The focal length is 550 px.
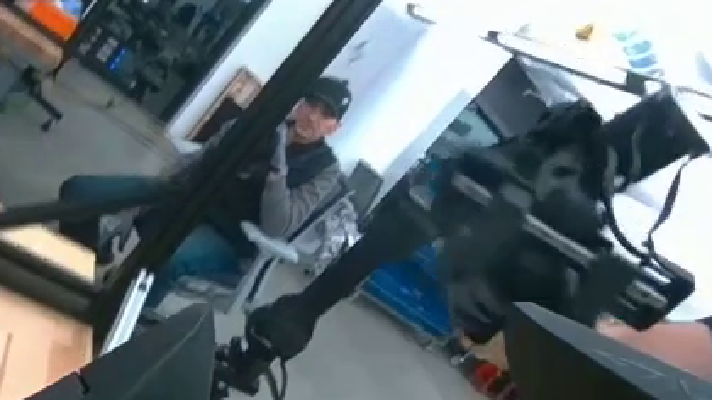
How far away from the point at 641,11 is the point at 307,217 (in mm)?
2483

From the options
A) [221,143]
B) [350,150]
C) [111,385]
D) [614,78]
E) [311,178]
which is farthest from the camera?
[350,150]

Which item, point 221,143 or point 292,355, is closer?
point 221,143

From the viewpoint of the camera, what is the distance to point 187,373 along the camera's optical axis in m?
0.085

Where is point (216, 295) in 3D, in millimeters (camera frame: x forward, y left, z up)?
(2287, 598, -409)

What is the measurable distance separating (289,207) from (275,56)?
3.564 metres

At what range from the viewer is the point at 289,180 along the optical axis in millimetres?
2074

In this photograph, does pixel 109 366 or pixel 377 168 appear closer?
pixel 109 366

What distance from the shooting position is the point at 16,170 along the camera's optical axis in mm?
2775

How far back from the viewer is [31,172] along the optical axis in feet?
9.450

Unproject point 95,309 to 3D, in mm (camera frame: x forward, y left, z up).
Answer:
(715, 354, -149)

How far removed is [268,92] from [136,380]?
63.2 cm

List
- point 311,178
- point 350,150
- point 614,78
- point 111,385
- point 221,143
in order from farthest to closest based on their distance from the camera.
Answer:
point 350,150 → point 614,78 → point 311,178 → point 221,143 → point 111,385

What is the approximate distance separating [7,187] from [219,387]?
2334 millimetres

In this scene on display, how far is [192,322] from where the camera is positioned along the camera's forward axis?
0.092m

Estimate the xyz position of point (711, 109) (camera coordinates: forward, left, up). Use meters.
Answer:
(2.628, -1.613, 0.409)

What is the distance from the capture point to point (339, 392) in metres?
3.620

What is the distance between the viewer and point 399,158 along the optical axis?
5.667 metres

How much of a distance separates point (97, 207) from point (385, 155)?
500.3 cm

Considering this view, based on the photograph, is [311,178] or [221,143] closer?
[221,143]

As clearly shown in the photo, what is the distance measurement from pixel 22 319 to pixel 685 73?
3888 mm

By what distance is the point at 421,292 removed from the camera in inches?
229.19

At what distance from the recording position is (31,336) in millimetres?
619
